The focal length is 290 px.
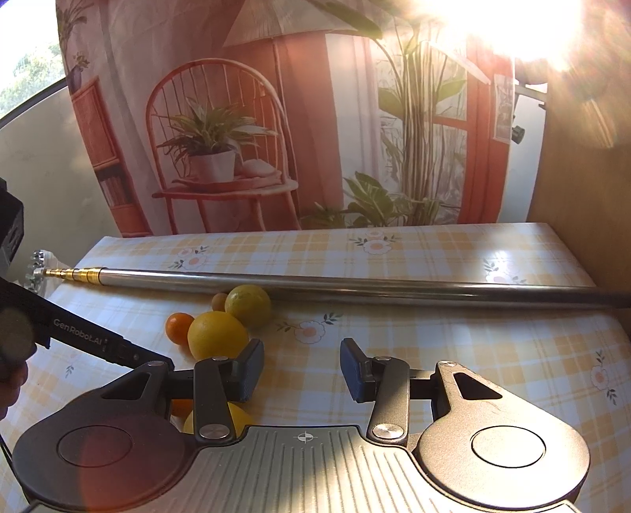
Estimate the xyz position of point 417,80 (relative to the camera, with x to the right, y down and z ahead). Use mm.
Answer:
(225, -384, 452)

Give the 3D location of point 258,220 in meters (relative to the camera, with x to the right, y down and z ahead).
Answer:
(-0.119, -0.152, 0.784)

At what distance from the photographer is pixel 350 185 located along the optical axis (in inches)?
26.12

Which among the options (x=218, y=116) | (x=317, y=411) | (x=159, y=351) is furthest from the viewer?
(x=218, y=116)

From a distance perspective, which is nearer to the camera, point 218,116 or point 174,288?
point 174,288

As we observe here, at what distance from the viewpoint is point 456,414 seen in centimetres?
6.0

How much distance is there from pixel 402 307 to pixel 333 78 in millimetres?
482

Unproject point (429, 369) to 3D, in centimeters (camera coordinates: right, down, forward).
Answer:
(11.3, 8.3, 23.9)

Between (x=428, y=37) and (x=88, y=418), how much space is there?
0.659 metres

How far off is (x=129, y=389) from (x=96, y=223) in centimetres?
136.2

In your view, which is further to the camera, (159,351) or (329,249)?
(329,249)

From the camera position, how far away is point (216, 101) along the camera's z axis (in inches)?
23.01

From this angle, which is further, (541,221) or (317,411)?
(541,221)

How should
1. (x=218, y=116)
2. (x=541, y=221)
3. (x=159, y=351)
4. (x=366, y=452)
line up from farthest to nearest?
(x=218, y=116), (x=541, y=221), (x=159, y=351), (x=366, y=452)

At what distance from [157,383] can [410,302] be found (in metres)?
0.262

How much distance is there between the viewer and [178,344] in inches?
11.53

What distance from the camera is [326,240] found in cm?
42.3

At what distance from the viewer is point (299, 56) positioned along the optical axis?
0.481 metres

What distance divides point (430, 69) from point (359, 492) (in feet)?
2.071

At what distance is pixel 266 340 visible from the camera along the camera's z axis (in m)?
0.297

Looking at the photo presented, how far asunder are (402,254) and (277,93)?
0.448m

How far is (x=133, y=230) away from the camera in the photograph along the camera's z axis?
931 millimetres

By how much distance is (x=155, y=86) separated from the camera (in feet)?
1.879
